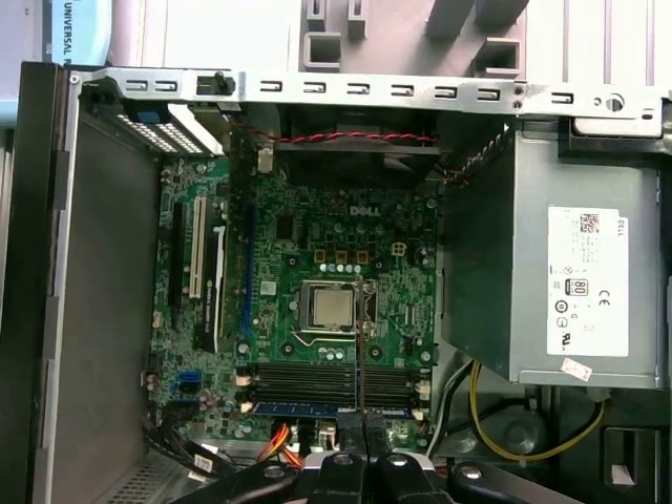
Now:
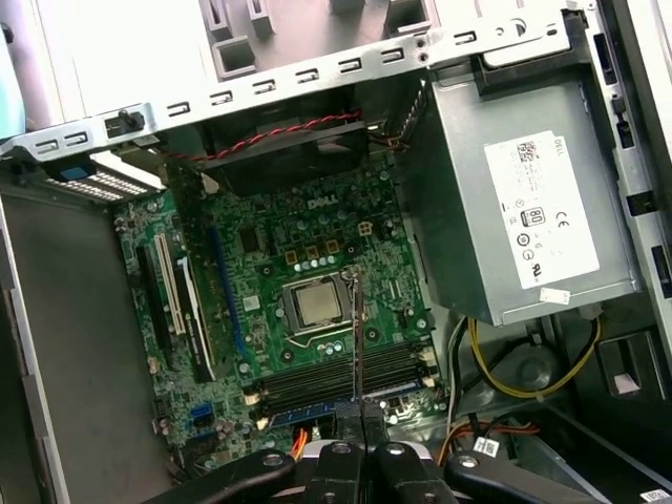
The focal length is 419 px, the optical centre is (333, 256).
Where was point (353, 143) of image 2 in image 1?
[417, 165]
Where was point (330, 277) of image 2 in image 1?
[351, 286]
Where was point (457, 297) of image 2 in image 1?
[470, 341]
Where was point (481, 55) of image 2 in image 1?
[573, 118]
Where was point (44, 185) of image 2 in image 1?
[112, 119]
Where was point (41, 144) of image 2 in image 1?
[132, 81]
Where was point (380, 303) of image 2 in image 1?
[391, 325]
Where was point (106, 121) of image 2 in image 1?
[199, 77]
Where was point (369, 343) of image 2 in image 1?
[369, 360]
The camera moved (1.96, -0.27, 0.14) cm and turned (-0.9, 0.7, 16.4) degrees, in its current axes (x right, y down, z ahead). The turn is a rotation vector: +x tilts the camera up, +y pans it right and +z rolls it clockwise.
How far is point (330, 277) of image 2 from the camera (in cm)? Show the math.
Same point in image 1: (351, 286)
Lens distortion: small
Without the rotation = (351, 286) rotated by (0.9, -0.7, -16.4) degrees = (353, 274)
Parallax in x = 353 - 330 = 23 px
Pixels from centre = 353 - 333 = 20 px
Depth = (focal length · move right - pixels from centre · move ahead) / parallax = (419 · 1.96 - 20 · 0.14) / 23 = (821.24 - 2.8) / 23 = 818.44 / 23 = 35.6 cm
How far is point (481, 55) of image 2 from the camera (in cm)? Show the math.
Same point in image 1: (573, 118)
Lens distortion: small
Without the rotation = (573, 118) rotated by (0.9, -0.7, -16.4) degrees = (518, 50)
Parallax in x = 518 - 481 = 37 px
Pixels from centre = 518 - 333 = 185 px
Depth = (focal length · move right - pixels from centre · move ahead) / parallax = (419 · 1.96 - 185 · 0.14) / 37 = (821.24 - 25.9) / 37 = 795.34 / 37 = 21.5 cm
